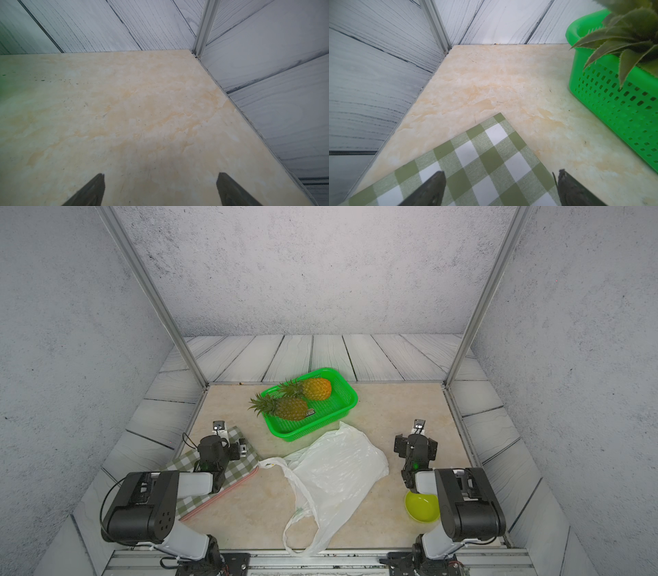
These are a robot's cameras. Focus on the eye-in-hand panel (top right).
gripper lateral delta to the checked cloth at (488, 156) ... 1.1 cm to the left.
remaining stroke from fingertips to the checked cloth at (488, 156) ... 4.7 cm.
